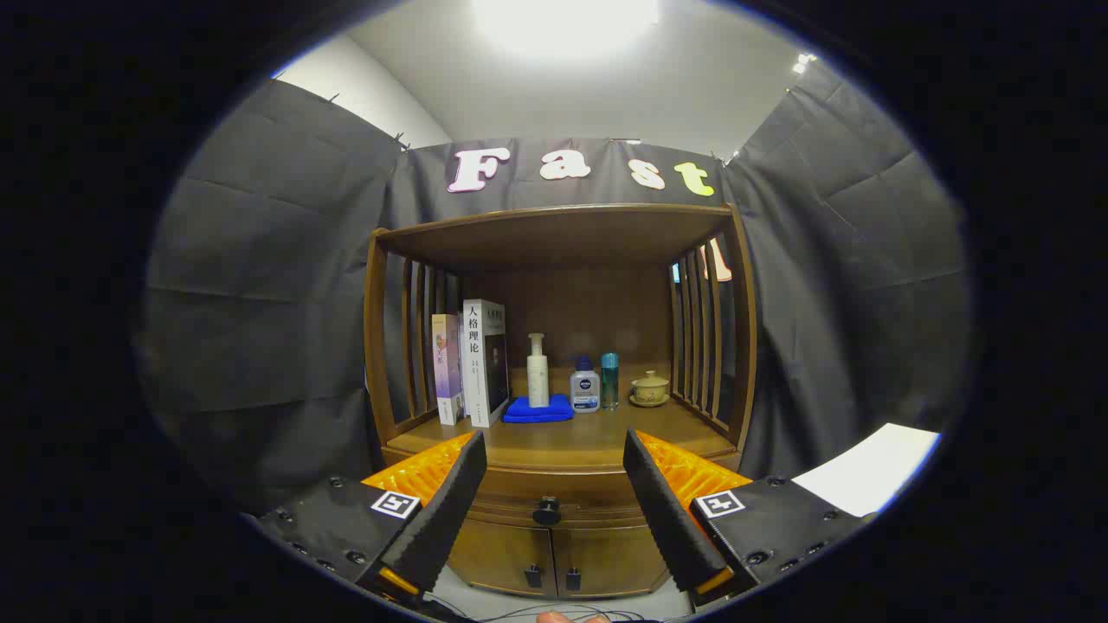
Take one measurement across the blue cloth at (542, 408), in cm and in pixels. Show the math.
True size ≈ 12.2 cm
Endpoints: (507, 411), (571, 406)
Apparent size = √((571 - 507)² + (411 - 406)²) = 64 px
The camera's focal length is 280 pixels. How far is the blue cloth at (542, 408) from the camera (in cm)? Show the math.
Depth = focal length × true size / apparent size = 280 × 12.2 / 64 = 53.4 cm
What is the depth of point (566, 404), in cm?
55.0
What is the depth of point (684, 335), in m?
0.559
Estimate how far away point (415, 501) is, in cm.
6.3
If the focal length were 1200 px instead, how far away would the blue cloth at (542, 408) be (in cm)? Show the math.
Depth = focal length × true size / apparent size = 1200 × 12.2 / 64 = 228.8 cm
